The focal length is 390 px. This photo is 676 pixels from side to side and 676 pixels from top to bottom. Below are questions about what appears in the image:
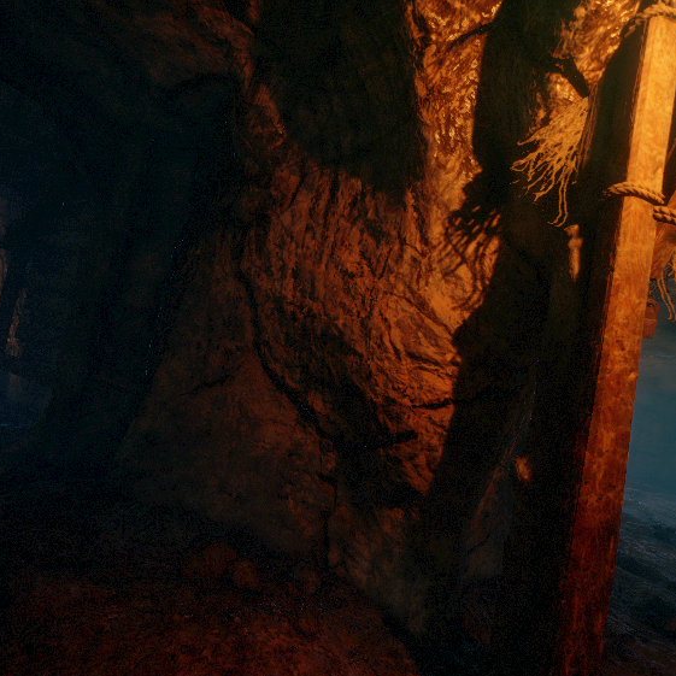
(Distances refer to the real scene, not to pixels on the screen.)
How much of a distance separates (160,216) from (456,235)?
4198 mm

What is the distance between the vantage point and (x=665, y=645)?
10.8 feet

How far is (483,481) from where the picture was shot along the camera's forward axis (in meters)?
3.14

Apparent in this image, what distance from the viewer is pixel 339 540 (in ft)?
11.7

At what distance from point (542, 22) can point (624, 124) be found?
848 mm

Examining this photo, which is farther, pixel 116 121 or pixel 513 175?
pixel 116 121

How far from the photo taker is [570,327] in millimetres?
2186

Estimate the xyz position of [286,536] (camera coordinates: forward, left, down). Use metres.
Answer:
(3.61, 0.49, 1.89)

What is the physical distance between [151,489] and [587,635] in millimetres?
3587

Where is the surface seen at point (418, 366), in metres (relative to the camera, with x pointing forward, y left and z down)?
(3.04, -0.63, 0.23)

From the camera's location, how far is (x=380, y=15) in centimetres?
281

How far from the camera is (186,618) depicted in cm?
226

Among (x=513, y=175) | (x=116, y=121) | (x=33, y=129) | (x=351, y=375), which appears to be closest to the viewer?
(x=513, y=175)

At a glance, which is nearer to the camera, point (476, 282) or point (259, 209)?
point (476, 282)

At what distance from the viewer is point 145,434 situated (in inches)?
158

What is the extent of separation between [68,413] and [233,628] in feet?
11.9

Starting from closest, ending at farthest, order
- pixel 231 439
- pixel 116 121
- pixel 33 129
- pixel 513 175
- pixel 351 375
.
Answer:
1. pixel 513 175
2. pixel 351 375
3. pixel 231 439
4. pixel 116 121
5. pixel 33 129

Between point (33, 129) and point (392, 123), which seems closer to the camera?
point (392, 123)

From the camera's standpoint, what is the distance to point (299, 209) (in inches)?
155

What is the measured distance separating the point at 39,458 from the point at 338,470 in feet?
11.9

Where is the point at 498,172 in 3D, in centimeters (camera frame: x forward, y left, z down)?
(300, -122, -125)

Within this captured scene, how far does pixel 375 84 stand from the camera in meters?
3.30

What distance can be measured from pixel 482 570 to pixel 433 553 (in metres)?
1.50
